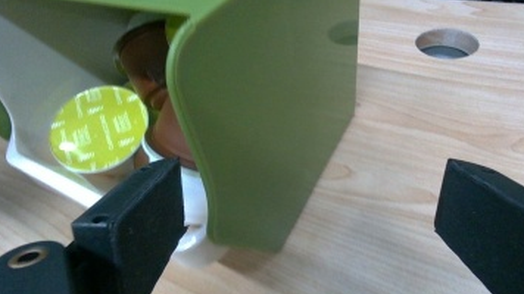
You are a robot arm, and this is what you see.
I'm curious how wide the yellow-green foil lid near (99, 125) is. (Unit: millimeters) roughly 51 mm
